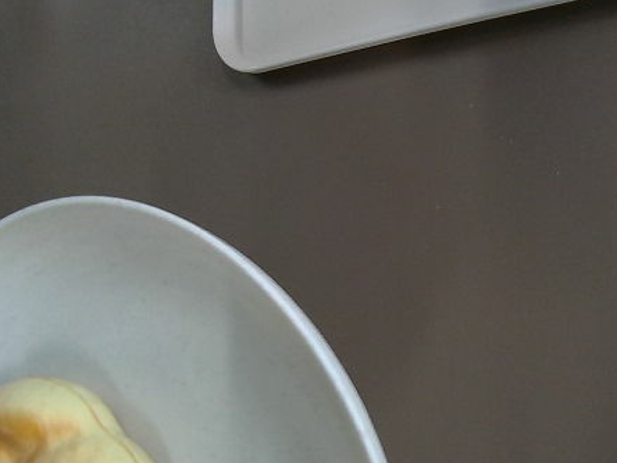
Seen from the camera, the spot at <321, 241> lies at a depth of 0.377 metres.
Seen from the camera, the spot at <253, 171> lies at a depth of 0.410 metres.
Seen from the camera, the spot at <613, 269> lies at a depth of 0.286 metres.
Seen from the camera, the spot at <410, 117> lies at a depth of 0.351 metres.
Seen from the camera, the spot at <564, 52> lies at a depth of 0.307 metres.
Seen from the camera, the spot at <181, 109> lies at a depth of 0.452 metres.
